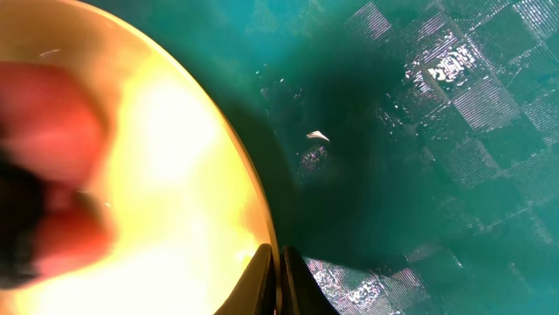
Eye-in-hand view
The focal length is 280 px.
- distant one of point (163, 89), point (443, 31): point (163, 89)
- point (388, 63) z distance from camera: 8.7 cm
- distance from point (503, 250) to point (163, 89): 12.7 cm
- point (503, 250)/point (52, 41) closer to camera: point (503, 250)
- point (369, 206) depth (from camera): 9.6 cm
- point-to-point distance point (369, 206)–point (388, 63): 4.6 cm
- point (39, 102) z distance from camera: 10.8 cm
